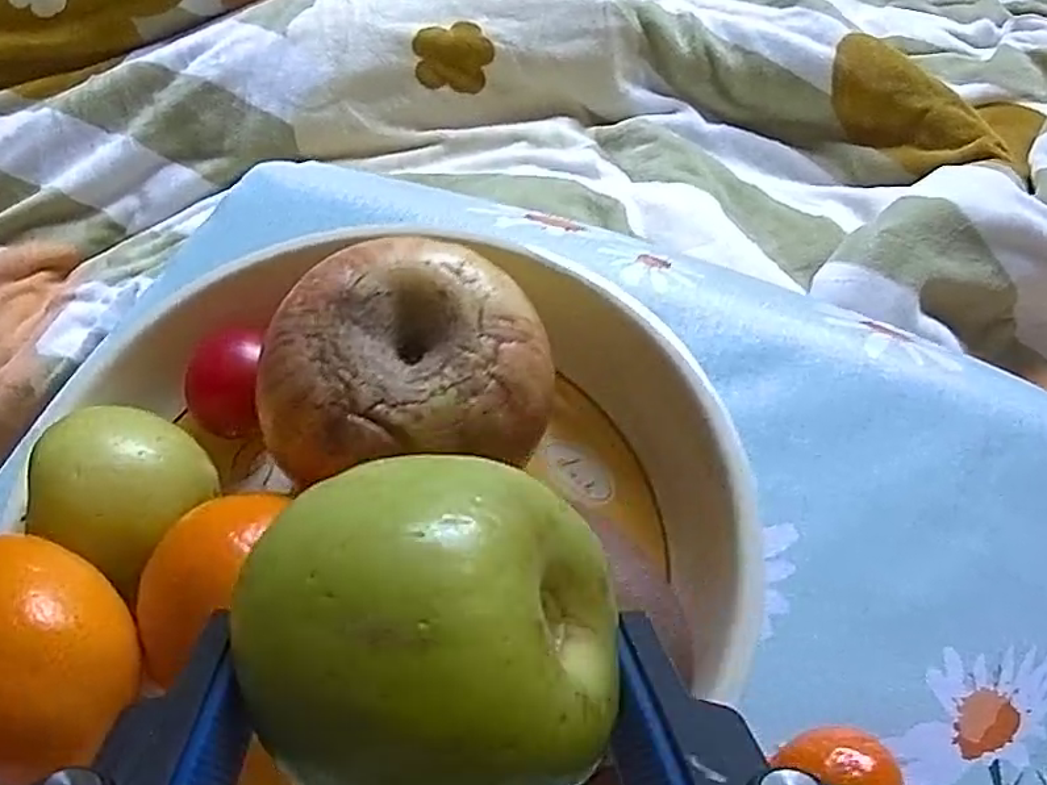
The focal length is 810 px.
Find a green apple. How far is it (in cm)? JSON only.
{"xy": [424, 621], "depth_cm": 8.6}
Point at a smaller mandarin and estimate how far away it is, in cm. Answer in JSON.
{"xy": [849, 758], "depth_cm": 14.8}
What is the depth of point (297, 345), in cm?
17.8
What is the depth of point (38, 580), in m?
0.152
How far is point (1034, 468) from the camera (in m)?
0.199
